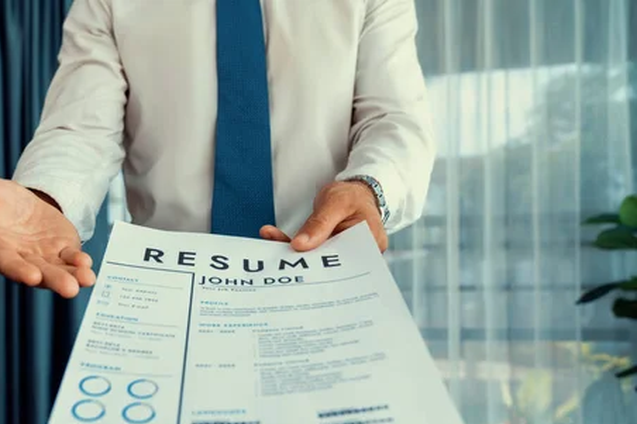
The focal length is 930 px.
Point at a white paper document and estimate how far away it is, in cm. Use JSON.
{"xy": [245, 375], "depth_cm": 53.1}
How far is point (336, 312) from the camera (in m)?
0.58
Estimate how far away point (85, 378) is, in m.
0.52
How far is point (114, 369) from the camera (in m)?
0.53
